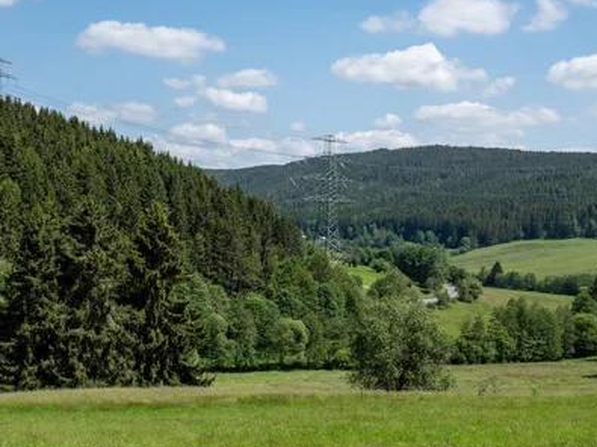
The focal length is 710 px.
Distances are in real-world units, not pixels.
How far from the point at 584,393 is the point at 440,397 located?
7.47 metres

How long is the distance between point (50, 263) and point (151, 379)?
11.1 m

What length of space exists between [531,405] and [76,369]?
33138 mm

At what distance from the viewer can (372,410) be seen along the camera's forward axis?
95.9ft

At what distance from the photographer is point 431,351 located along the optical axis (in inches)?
1919

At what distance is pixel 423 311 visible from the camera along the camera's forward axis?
4957cm

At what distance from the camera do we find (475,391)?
128 ft

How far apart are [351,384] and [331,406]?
2132cm

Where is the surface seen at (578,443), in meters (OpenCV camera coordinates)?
(7.83, 6.16, 19.71)

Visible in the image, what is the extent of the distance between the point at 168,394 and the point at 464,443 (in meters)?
19.8

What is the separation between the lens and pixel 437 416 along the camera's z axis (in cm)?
2646

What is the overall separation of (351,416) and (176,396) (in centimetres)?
1192

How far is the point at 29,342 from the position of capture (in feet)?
168

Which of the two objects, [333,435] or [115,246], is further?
[115,246]

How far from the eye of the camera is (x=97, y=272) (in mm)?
51075

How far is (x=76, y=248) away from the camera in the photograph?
50.8 m

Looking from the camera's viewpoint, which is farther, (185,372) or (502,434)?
(185,372)

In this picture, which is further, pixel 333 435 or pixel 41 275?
pixel 41 275

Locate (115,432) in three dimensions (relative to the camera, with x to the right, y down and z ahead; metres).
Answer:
(-6.02, 6.92, 24.00)

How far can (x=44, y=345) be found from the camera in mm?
51652

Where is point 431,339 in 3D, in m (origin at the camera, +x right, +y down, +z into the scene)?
(9.16, 7.97, 48.73)
